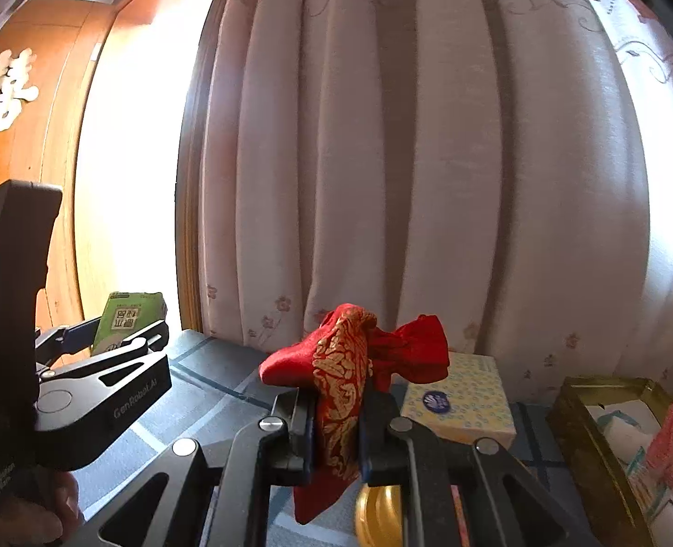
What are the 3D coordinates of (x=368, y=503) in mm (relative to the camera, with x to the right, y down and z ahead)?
(19, 126, 119)

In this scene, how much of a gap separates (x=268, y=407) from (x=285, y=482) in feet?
0.692

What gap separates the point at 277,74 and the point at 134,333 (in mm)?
294

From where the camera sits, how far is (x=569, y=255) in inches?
8.61

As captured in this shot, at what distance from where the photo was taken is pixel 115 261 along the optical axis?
3.039 feet

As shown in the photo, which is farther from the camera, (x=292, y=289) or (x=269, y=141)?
(x=292, y=289)

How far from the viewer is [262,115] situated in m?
0.270

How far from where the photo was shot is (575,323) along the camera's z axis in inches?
9.07

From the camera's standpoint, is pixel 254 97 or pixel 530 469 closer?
pixel 530 469

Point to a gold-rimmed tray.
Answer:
(607, 440)

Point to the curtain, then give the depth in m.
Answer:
(422, 185), 0.255 m

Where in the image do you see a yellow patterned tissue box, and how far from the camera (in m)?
[463, 403], 0.193 m

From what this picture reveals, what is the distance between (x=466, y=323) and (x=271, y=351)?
244 mm

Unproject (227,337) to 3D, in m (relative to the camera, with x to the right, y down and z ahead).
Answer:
(-0.154, 0.089, 0.377)

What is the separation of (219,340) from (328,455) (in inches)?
13.55

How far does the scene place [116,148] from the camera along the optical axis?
32.13 inches

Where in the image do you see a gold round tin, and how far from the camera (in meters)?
[380, 528], 0.100 meters

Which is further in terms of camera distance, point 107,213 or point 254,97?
point 107,213

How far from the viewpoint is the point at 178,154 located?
40.4 cm

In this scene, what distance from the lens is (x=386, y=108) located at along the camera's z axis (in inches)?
9.86

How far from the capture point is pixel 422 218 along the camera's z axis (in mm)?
263
